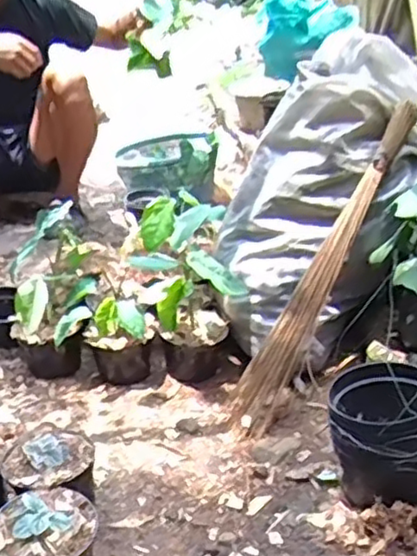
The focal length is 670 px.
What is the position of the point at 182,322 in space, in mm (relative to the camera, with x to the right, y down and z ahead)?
(-55, 99, 1445)

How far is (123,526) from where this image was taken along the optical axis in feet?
3.362

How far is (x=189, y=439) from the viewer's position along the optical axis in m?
1.262

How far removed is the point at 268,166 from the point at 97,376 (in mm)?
570

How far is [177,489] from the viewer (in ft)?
3.698

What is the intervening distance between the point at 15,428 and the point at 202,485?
40.1cm

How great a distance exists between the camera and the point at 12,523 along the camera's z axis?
2.914 ft

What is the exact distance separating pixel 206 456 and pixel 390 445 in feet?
1.275

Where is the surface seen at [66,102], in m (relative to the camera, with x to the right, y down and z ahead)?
(-0.379, -0.450, 1.920)

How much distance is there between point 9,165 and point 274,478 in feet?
4.781

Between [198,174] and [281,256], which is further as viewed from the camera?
[198,174]

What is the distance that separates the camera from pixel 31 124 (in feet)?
6.651

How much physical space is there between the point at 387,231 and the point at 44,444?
2.492 ft

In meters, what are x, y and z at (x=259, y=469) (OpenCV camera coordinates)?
(0.093, 0.344, 1.171)

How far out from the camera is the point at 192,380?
1455 mm

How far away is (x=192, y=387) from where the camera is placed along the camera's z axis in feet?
4.709

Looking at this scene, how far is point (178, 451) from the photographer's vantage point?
4.028 ft

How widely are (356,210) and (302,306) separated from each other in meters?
0.210

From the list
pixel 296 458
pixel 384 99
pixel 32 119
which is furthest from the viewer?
pixel 32 119

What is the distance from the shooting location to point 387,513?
99.0cm

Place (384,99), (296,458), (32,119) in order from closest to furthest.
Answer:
(296,458)
(384,99)
(32,119)

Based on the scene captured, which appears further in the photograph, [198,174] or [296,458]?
[198,174]

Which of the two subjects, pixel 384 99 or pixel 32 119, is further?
pixel 32 119
